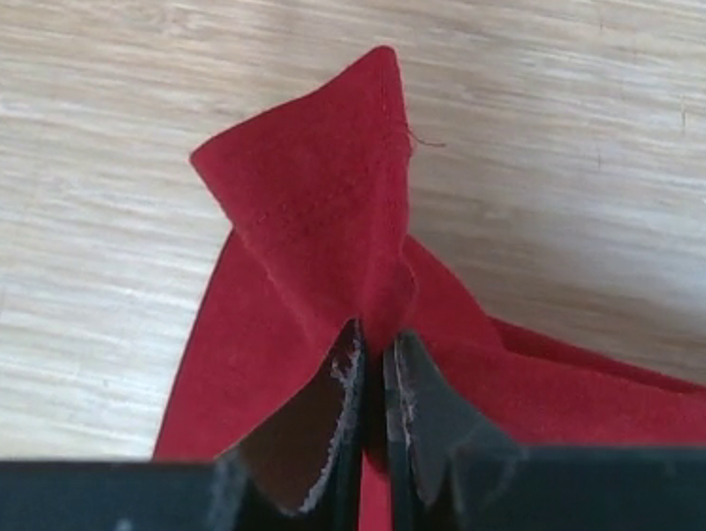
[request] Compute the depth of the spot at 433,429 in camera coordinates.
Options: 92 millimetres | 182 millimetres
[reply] 92 millimetres
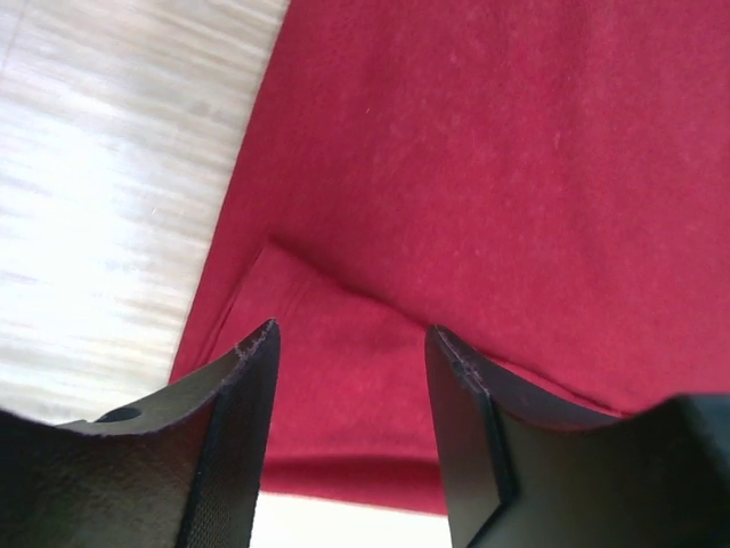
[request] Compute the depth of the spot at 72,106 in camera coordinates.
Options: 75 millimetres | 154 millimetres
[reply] 154 millimetres
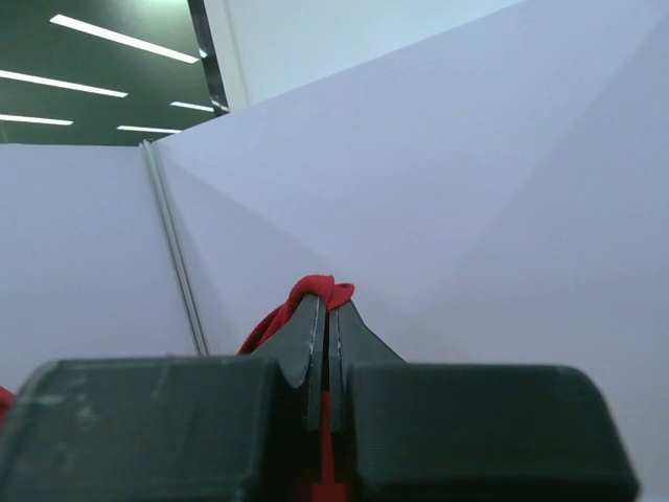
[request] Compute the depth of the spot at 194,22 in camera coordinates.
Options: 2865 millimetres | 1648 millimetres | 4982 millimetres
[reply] 2865 millimetres
